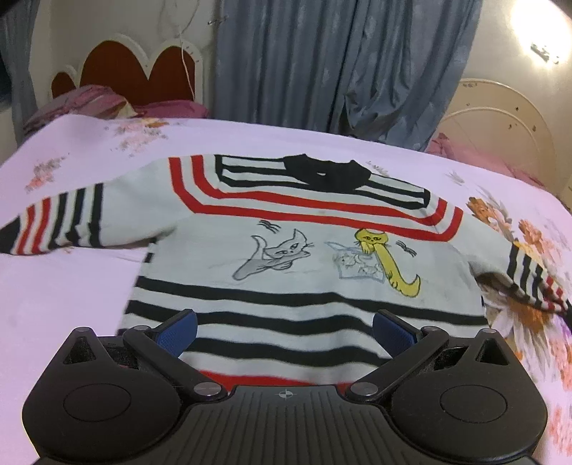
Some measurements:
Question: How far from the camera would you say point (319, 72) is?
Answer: About 131.2 centimetres.

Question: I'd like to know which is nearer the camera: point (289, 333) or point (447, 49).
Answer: Point (289, 333).

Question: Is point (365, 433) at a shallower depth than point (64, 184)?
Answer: Yep.

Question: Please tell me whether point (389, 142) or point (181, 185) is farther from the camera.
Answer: Point (389, 142).

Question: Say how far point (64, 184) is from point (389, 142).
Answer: About 161.3 centimetres.

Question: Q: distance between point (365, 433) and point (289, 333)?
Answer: About 20.9 centimetres.

